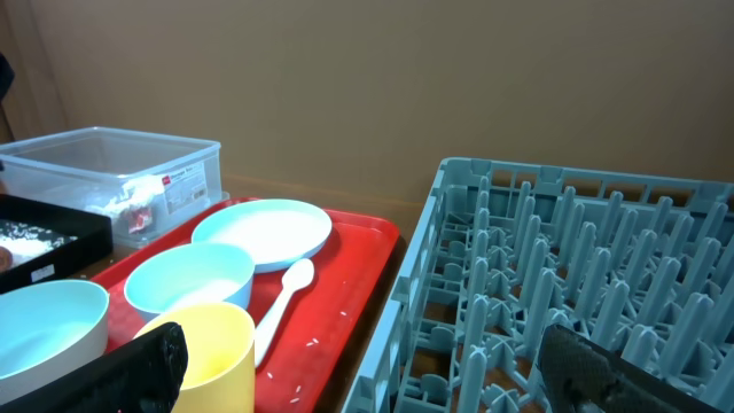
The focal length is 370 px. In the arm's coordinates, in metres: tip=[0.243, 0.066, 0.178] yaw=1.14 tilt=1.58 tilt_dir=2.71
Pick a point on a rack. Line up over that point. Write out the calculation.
Rack: pixel (574, 264)
Going straight down, the gripper lands: below the image
Error right in the image ≈ 0.242 m
Error up in the image ≈ 0.290 m
Image right, in the arm's axes = (cos(yaw), sin(yaw)) = (cos(1.14), sin(1.14)) = (0.418, 0.909)
Image up, in the arm's axes = (-sin(yaw), cos(yaw)) = (-0.909, 0.418)
Move = error right × image right + error up × image up = 0.242 × (0.418, 0.909) + 0.290 × (-0.909, 0.418) = (-0.162, 0.341) m
Goal = tip + move = (0.243, 0.066) + (-0.162, 0.341) = (0.081, 0.407) m
Distance to move = √((-0.162)² + 0.341²) = 0.378 m
Lined up before the move (within 0.02 m)? 0.378 ≥ 0.02, so no
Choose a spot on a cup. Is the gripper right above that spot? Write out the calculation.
Cup: pixel (202, 351)
Going straight down, the gripper lands: below the image
Error right in the image ≈ -0.113 m
Error up in the image ≈ 0.123 m
Image right, in the arm's axes = (cos(yaw), sin(yaw)) = (cos(1.14), sin(1.14)) = (0.418, 0.909)
Image up, in the arm's axes = (-sin(yaw), cos(yaw)) = (-0.909, 0.418)
Move = error right × image right + error up × image up = -0.113 × (0.418, 0.909) + 0.123 × (-0.909, 0.418) = (-0.159, -0.051) m
Goal = tip + move = (0.243, 0.066) + (-0.159, -0.051) = (0.084, 0.015) m
Distance to move = √((-0.159)² + (-0.051)²) = 0.167 m
Lined up (within 0.02 m)? 0.167 ≥ 0.02, so no
